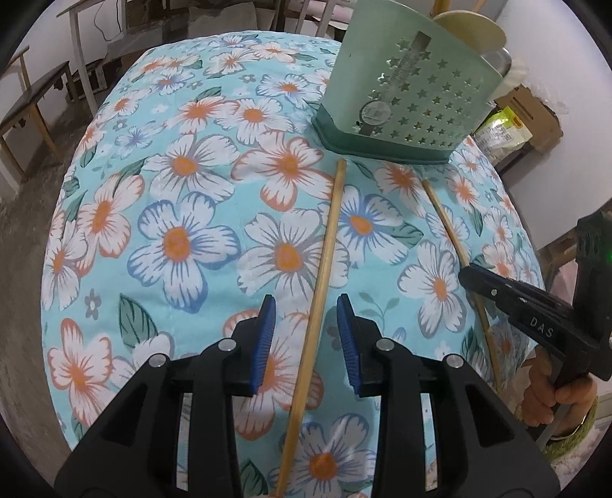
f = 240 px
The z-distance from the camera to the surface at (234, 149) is 154 mm.
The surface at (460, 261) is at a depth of 177 mm.
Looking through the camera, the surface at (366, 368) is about 70 mm away.
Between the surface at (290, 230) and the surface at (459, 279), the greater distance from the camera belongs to the surface at (459, 279).
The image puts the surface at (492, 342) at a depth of 150 mm.
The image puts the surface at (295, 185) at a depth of 160 mm.
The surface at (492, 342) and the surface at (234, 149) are 271 mm apart.
